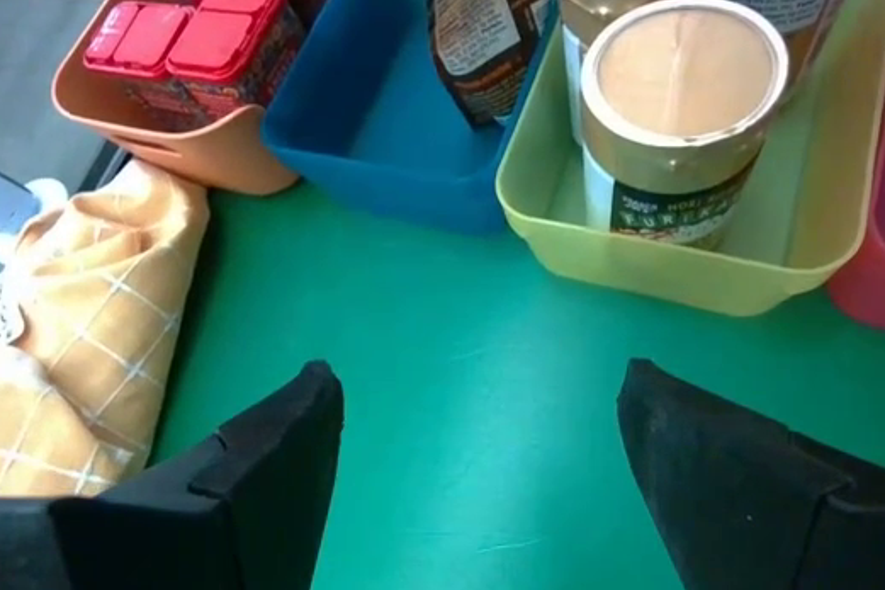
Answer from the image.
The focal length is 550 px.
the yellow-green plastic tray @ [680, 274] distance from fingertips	140 millimetres.
